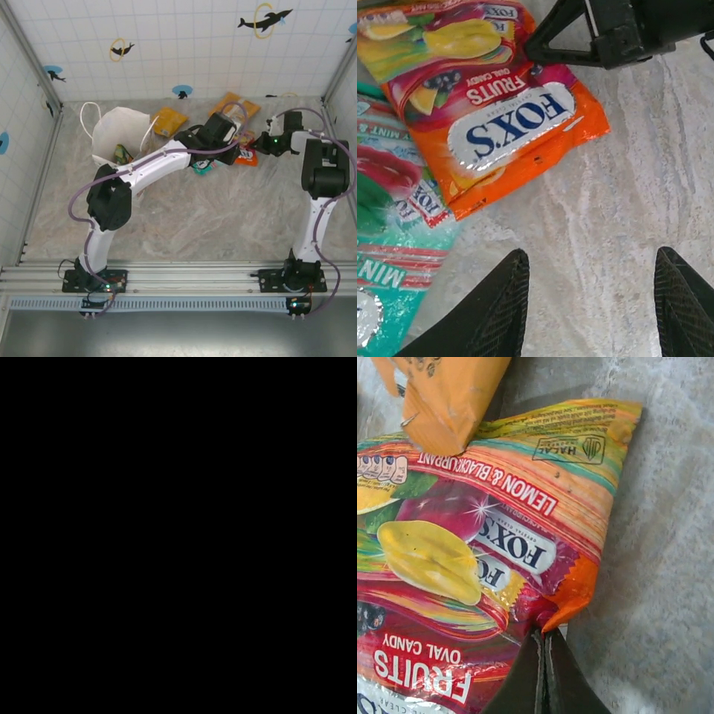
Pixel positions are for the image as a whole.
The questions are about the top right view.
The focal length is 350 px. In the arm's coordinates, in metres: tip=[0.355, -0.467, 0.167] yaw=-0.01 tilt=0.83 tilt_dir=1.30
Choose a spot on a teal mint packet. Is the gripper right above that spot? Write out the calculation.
Teal mint packet: pixel (361, 243)
Spot straight below the gripper: (530, 263)
Offset right in the image ≈ -0.099 m
Offset up in the image ≈ 0.011 m
Image right, in the arm's axes = (cos(yaw), sin(yaw)) = (cos(-0.01), sin(-0.01)) = (1.000, -0.010)
Image up, in the arm's axes = (-sin(yaw), cos(yaw)) = (0.010, 1.000)
Move = offset right × image right + offset up × image up = -0.099 × (1.000, -0.010) + 0.011 × (0.010, 1.000) = (-0.099, 0.012) m
Target = tip + move = (0.355, -0.467) + (-0.099, 0.012) = (0.256, -0.455) m
Distance to move = √((-0.099)² + 0.012²) = 0.100 m
Lined up (within 0.02 m)? 0.100 ≥ 0.02, so no
